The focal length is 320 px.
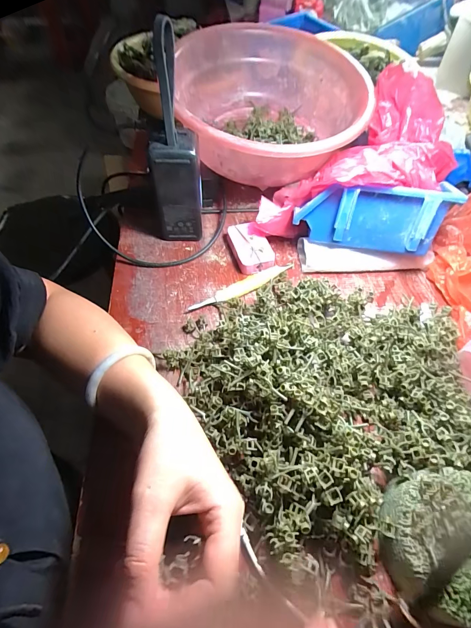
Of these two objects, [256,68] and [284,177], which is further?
[256,68]

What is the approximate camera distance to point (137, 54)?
1.731 ft

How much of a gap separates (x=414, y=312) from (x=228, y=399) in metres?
0.239

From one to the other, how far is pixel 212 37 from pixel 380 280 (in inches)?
15.76

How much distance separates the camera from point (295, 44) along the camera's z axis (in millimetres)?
459

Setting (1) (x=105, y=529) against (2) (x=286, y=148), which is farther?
(2) (x=286, y=148)

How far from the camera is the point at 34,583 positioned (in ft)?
0.662

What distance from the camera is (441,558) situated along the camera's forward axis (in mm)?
237

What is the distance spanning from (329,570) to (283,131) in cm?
49.2

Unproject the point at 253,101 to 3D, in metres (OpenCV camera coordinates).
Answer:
(0.028, -0.336, 0.513)

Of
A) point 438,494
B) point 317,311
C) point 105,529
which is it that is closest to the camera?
point 438,494

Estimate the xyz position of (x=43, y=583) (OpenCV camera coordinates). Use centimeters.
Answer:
(-12.7, 17.9, 21.2)

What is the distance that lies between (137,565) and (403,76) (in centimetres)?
55.8

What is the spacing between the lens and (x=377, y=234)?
1.305ft

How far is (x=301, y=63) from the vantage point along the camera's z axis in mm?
479

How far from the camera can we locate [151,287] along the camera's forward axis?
40.7 centimetres

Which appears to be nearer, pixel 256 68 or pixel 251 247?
pixel 251 247

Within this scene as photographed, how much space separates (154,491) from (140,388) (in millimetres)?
80

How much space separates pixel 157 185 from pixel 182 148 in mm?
53

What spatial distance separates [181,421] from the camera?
0.782 feet

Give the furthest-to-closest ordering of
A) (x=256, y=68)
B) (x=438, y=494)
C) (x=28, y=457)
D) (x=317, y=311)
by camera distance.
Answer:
(x=256, y=68) > (x=317, y=311) > (x=438, y=494) > (x=28, y=457)

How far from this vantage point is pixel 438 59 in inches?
31.58

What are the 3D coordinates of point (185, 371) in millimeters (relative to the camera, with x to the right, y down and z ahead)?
(-54, 62, 346)
